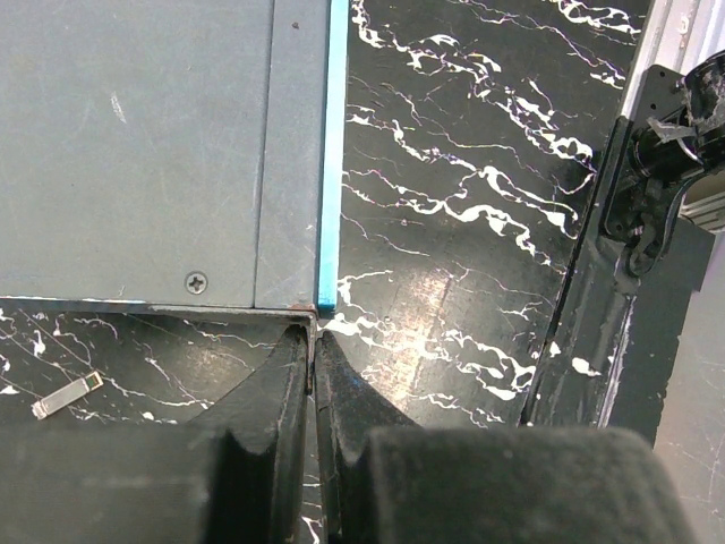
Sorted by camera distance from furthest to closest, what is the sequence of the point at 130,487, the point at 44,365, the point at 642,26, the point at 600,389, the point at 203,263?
the point at 642,26
the point at 600,389
the point at 44,365
the point at 203,263
the point at 130,487

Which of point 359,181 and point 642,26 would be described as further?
point 642,26

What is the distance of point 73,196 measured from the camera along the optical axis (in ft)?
0.377

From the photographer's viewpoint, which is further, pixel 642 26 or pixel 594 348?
pixel 642 26

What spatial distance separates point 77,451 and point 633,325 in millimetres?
538

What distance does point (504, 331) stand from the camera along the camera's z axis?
0.466 metres

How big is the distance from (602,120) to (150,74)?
514 mm

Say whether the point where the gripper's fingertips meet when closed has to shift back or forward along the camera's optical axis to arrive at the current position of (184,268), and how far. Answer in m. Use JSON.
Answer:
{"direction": "back", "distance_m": 0.033}

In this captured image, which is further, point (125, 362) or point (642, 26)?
point (642, 26)

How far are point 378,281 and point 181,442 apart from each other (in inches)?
16.59

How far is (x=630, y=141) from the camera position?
511 millimetres

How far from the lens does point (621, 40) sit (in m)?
0.549

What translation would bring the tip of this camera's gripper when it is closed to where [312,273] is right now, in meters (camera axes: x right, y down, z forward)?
(0.004, -0.019, -0.028)

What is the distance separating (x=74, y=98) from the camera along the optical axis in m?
0.119

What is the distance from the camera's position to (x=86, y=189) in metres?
0.115

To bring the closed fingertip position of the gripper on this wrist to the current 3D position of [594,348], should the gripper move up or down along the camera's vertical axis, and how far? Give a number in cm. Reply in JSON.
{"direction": "down", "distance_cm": 5.3}

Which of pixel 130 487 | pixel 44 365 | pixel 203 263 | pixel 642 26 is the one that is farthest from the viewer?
pixel 642 26

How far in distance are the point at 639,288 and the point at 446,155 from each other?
0.744 feet

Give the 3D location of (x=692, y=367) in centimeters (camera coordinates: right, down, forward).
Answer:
(31.5, 9.2, 49.4)

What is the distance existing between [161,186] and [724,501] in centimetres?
57.3

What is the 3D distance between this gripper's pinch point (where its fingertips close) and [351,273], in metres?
0.301

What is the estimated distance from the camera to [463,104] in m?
0.501

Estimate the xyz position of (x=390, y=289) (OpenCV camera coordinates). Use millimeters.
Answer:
(24, 16, 453)

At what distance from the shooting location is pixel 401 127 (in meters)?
0.484

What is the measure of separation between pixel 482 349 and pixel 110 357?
328 millimetres

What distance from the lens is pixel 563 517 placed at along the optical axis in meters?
0.031

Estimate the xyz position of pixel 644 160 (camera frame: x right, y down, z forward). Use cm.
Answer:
(27.1, -10.8, 49.8)
